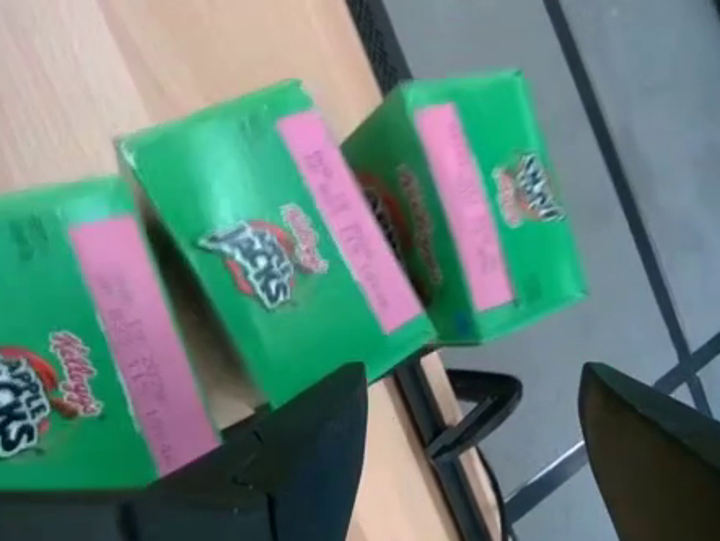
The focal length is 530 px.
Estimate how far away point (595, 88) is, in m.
1.751
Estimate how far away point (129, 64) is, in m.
0.209
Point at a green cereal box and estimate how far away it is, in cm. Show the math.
Location: (241, 171)
Edge pixels: (203, 287), (361, 193)
Apparent size = sqrt((361 - 203)^2 + (287 - 193)^2) = 184 px
Real size ≈ 4.1 cm
Depth = focal length * real size / apparent size = 530 * 4.1 / 184 = 11.8 cm
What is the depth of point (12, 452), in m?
0.088
